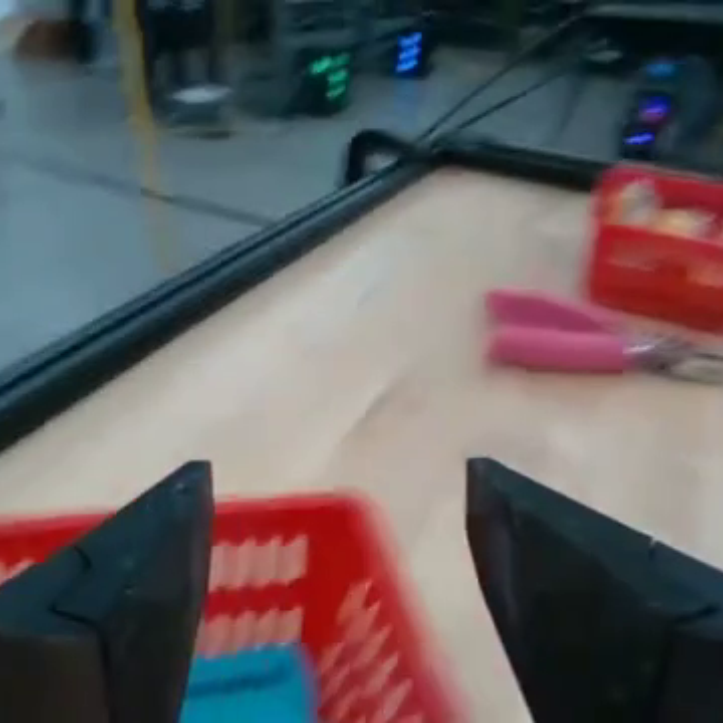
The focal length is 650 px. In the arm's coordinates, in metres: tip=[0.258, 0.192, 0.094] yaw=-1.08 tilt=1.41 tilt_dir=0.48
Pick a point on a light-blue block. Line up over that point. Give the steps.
Light-blue block: pixel (252, 681)
Where the gripper would land: below the image
Offset right in the image ≈ -0.014 m
Offset up in the image ≈ 0.027 m
Image right, in the arm's axes = (cos(yaw), sin(yaw)) = (cos(-1.08), sin(-1.08)) = (0.471, -0.882)
Image up, in the arm's axes = (-sin(yaw), cos(yaw)) = (0.882, 0.471)
Move = offset right * image right + offset up * image up = -0.014 * (0.471, -0.882) + 0.027 * (0.882, 0.471) = (0.017, 0.025) m
Goal = tip + move = (0.258, 0.192) + (0.017, 0.025) = (0.275, 0.217) m
Distance to move = sqrt(0.017^2 + 0.025^2) = 0.030 m
Lined up before the move (within 0.02 m)? 0.030 >= 0.02, so no
